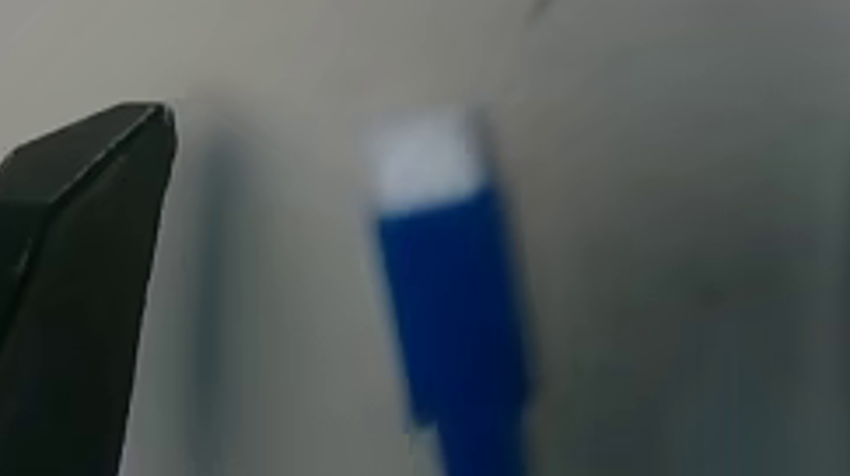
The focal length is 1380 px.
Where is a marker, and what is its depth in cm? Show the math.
Pixel: (445, 236)
Opposite edges: (415, 416), (528, 394)
Apparent span = sqrt((528 - 415)^2 + (416 - 394)^2) = 115 px
True span ≈ 1.2 cm
Depth = focal length * true span / apparent span = 1380 * 1.2 / 115 = 14.4 cm
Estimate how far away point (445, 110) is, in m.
0.140
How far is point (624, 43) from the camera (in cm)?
14.0
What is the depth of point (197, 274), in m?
0.142
